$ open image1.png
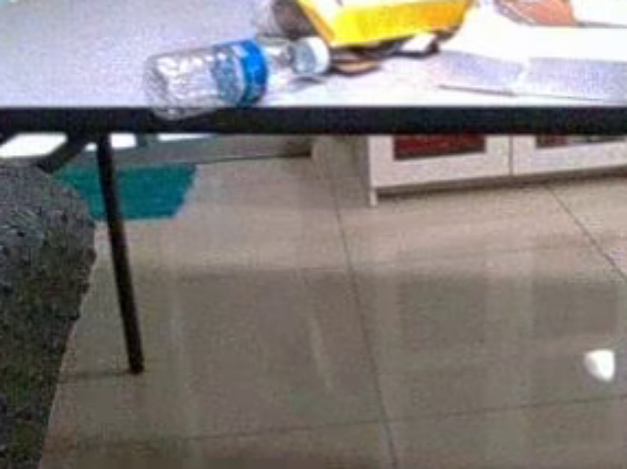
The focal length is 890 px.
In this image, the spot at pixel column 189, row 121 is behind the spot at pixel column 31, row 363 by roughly 58.4 cm.
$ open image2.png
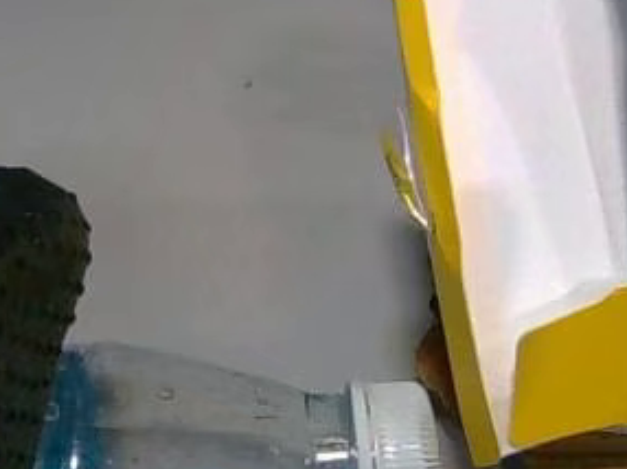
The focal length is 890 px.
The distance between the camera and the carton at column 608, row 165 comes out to 15.2 cm.
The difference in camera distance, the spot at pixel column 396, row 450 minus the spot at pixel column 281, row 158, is -12.3 cm.
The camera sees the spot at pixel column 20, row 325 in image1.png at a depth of 8.0 cm.
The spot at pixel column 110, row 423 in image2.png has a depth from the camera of 14.9 cm.
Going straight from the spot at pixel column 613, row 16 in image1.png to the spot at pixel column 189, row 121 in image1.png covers 34.3 cm.
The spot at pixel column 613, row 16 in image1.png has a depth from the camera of 67.9 cm.
